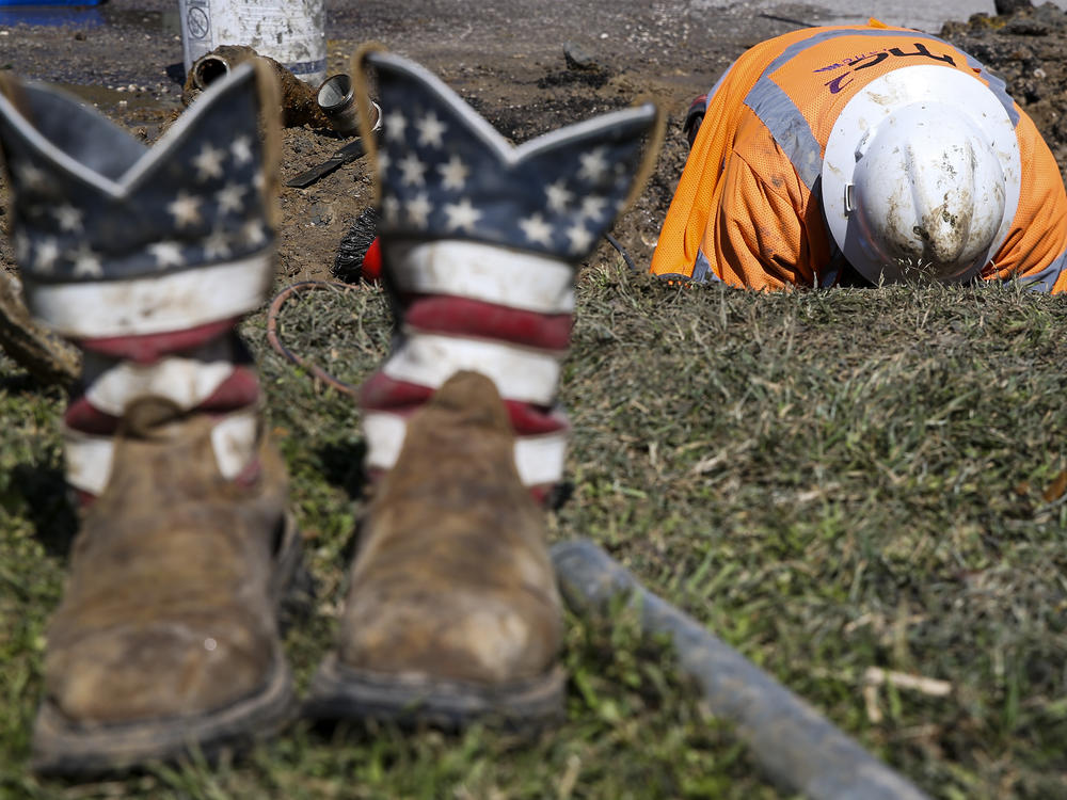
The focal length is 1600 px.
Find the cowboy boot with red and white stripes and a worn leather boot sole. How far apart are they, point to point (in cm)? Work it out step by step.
Cowboy boot with red and white stripes: pixel (470, 405), depth ≈ 82.4 cm
Worn leather boot sole: pixel (176, 733), depth ≈ 73.3 cm
Offset across the image ≈ 19.9 cm
Depth offset = 82.4 − 73.3 = 9.1 cm
Total distance = √(offset across the image² + depth offset²) = √(19.9² + 9.1²) = 21.9 cm
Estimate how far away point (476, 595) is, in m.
0.760
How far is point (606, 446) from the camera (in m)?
1.005
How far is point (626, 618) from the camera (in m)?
0.831
